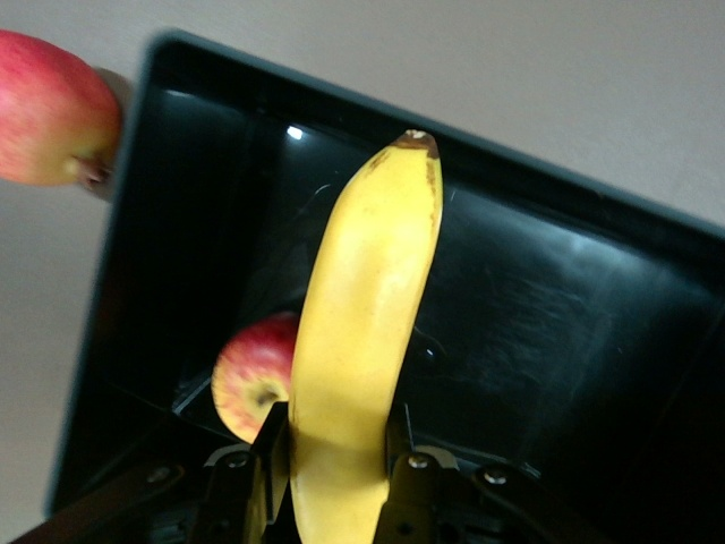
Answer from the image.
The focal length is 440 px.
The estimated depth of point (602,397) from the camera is 275 millimetres.
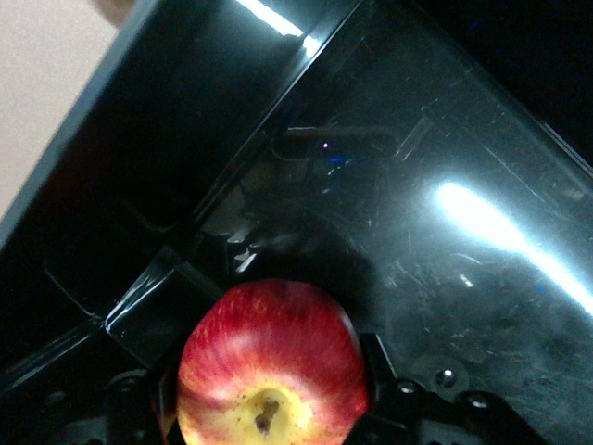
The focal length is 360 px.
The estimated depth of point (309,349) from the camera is 117 millimetres.
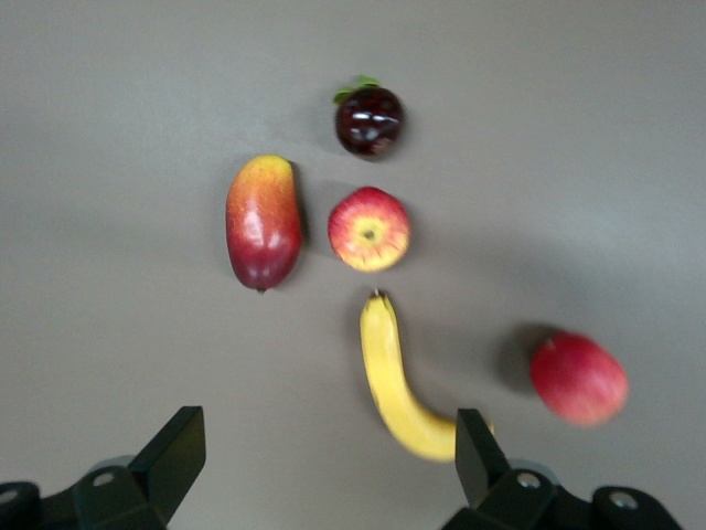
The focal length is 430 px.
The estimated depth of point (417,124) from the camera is 401 millimetres.
